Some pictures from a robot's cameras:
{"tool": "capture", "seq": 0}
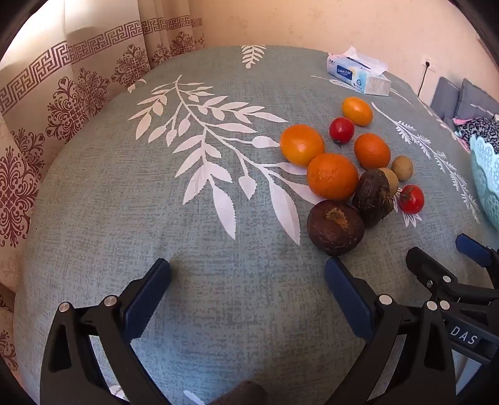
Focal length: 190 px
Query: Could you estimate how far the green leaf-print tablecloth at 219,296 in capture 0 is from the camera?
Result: 10.1 cm
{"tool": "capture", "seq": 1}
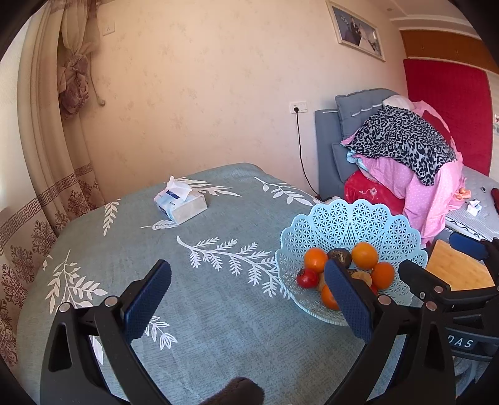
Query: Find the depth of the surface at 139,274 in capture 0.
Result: 10.6 cm
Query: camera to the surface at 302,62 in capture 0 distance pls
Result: 34.7 cm
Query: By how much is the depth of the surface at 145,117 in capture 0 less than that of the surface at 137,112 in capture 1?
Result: 71.7 cm
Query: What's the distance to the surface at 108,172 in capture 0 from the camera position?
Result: 15.9 cm
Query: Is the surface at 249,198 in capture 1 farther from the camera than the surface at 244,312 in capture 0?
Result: Yep
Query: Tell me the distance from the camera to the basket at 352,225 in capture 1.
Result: 29.2 cm
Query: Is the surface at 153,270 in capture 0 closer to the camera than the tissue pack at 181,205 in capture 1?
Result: Yep
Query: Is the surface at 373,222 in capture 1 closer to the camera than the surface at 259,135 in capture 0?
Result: Nope
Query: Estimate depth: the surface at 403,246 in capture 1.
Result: 21.2 cm
